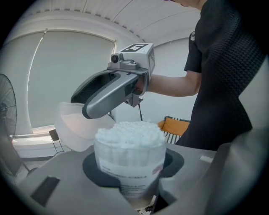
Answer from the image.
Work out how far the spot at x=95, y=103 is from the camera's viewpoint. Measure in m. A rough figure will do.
0.07 m
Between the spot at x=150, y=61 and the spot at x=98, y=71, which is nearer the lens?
The spot at x=150, y=61
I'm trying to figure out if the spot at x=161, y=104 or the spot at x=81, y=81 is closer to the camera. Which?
The spot at x=81, y=81
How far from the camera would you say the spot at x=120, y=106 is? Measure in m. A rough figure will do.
1.41 m
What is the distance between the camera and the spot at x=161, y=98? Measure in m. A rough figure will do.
1.63 m
